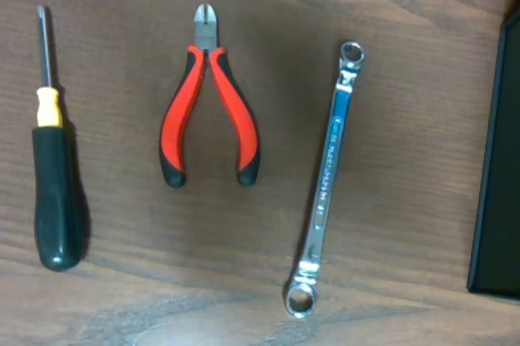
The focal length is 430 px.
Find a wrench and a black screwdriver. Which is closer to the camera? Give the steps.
Wrench: pixel (324, 175), depth ≈ 25.2 cm
Black screwdriver: pixel (55, 163), depth ≈ 22.3 cm
Depths: 22.3 < 25.2
Closer: black screwdriver
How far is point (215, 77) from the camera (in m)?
0.247
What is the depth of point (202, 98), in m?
0.253
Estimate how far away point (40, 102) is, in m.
0.231
